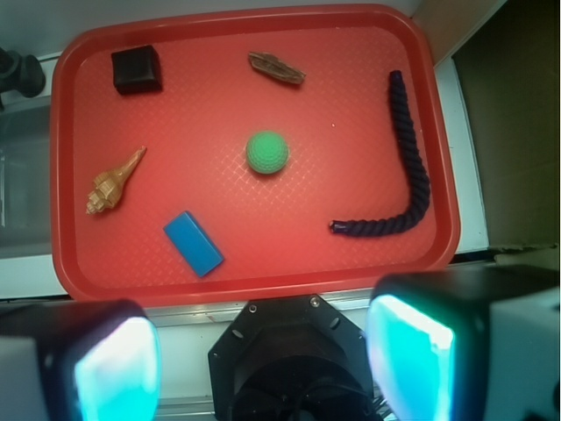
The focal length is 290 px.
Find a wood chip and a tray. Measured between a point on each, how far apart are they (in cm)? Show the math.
Wood chip: pixel (276, 69), depth ≈ 30.0 cm
Tray: pixel (264, 284), depth ≈ 27.7 cm
Difference in the image plane ≈ 22.0 cm
Depth difference = 30.0 − 27.7 = 2.3 cm
Distance = √(difference in the image plane² + depth difference²) = √(22.0² + 2.3²) = 22.1 cm
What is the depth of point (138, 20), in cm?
29.8
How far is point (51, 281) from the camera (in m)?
0.28
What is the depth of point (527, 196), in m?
0.25
